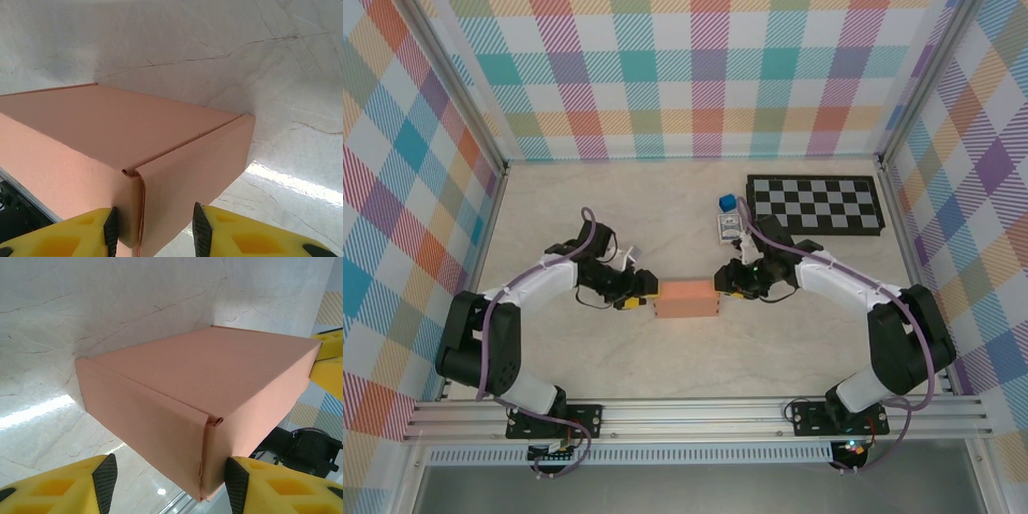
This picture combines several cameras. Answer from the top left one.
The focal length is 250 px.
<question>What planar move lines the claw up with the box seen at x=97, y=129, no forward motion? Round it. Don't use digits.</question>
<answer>left by three centimetres, then up by one centimetre</answer>
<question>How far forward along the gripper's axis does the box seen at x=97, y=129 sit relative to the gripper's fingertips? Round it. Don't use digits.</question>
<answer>five centimetres</answer>
